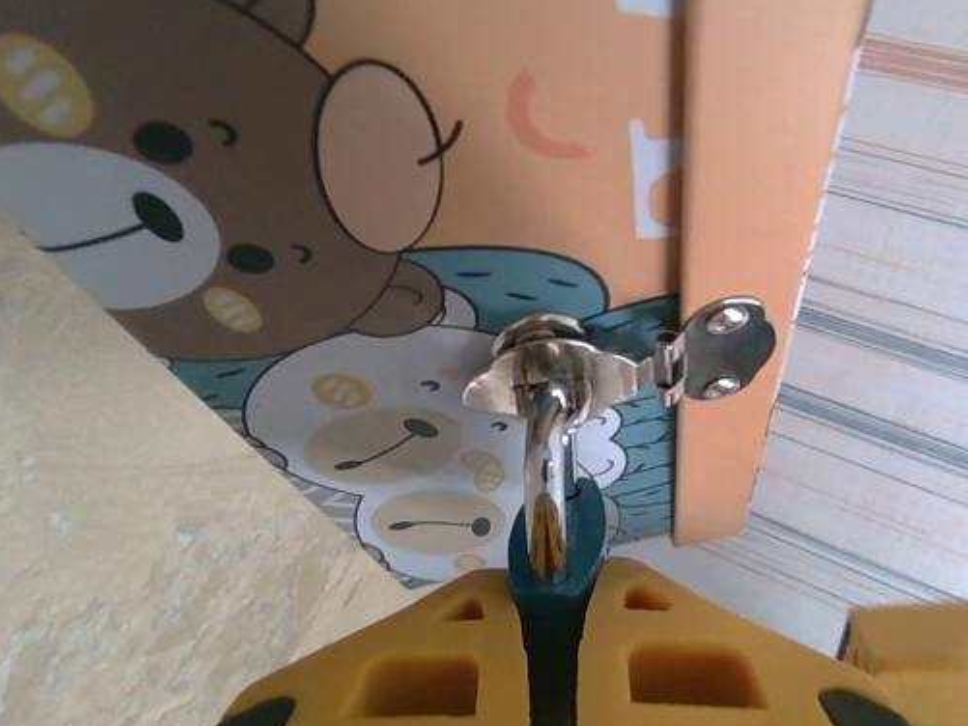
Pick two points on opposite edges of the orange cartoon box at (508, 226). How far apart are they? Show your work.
Physical span ≈ 7.5 cm
Edge pixels: (20, 226), (814, 226)
Apparent span = 814 - 20 = 794 px
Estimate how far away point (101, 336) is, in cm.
16.3
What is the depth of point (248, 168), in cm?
6.5
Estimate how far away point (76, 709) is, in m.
0.192
